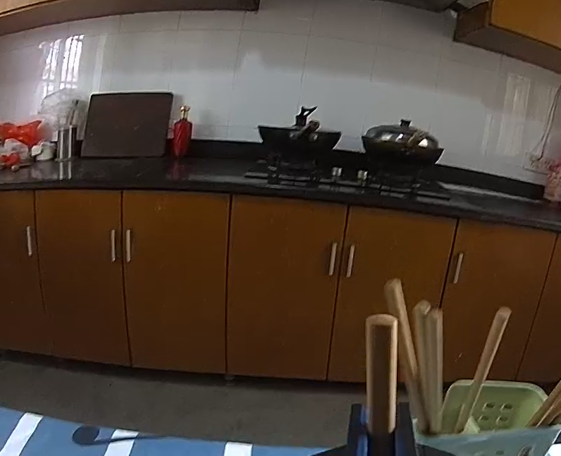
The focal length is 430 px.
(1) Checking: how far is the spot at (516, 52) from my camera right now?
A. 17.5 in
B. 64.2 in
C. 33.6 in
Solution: B
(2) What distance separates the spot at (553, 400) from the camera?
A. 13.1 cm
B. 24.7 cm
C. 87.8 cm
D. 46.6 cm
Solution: B
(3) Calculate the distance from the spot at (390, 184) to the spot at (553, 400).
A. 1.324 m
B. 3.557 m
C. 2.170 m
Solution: A
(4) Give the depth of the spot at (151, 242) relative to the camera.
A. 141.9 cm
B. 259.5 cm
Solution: A
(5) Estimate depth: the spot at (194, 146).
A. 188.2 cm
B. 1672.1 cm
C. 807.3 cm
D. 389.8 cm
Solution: A
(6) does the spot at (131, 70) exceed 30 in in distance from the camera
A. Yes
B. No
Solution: A
